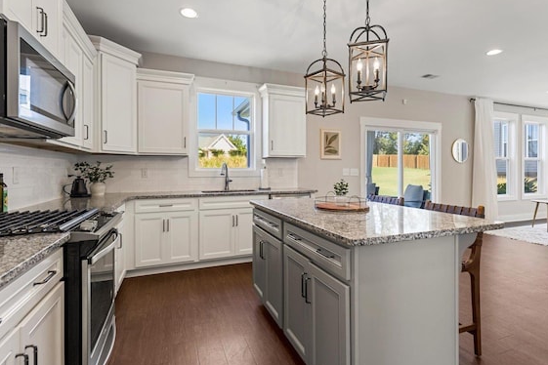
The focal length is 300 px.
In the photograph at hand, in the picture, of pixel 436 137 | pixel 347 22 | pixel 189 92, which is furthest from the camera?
pixel 436 137

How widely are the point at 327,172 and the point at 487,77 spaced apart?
9.94ft

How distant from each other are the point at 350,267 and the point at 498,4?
293 cm

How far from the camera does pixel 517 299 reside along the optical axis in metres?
2.79

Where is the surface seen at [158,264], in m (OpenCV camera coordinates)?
(-1.29, 0.92, 3.44)

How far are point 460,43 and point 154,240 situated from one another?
4245mm

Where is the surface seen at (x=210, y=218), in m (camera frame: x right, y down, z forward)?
(-0.75, 0.42, 3.63)

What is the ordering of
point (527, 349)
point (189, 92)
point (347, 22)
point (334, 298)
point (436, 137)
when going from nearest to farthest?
point (334, 298) → point (527, 349) → point (347, 22) → point (189, 92) → point (436, 137)

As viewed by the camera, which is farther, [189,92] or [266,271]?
[189,92]

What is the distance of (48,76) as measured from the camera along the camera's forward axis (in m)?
1.55

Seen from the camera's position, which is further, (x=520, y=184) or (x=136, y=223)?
(x=520, y=184)

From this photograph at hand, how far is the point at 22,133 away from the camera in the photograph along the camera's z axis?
172 centimetres

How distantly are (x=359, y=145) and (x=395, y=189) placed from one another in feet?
4.02

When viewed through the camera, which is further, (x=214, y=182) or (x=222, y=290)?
(x=214, y=182)

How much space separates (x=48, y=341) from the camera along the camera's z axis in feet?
4.13

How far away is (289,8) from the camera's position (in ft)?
8.99

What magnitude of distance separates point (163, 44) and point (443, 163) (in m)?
5.33

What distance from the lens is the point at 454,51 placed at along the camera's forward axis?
3777 millimetres

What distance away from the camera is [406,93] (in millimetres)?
5485

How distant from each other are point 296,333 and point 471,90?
5818 mm

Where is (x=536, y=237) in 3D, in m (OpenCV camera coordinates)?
(4.53, 0.95, 5.16)

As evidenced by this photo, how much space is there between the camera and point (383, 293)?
1424 mm

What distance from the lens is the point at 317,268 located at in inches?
63.4
